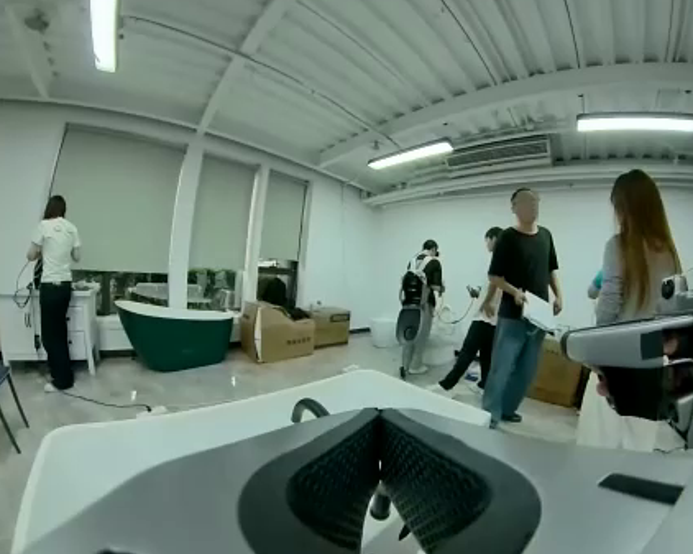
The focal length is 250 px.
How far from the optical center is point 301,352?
296.6 cm

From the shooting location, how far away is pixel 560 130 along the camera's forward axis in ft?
5.476

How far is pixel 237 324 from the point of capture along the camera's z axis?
3.006 meters

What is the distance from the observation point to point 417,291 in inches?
97.37

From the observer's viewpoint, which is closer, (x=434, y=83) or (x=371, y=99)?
(x=434, y=83)

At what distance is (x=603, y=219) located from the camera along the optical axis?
6.541 ft

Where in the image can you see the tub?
[142, 438]

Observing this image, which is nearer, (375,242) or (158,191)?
(158,191)

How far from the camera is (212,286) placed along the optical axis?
3093 mm

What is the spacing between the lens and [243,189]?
10.507ft

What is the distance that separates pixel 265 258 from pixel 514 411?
3403mm

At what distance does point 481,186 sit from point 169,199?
4020mm

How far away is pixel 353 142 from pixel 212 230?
206.8 centimetres

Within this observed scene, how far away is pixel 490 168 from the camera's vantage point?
2551mm

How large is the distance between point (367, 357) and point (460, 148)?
2.852 m

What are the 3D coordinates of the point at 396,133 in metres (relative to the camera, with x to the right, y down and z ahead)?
(0.498, -1.518, 2.397)

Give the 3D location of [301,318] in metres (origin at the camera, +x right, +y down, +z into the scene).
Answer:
(-0.583, 0.523, 3.148)

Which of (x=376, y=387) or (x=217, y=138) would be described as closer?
(x=376, y=387)
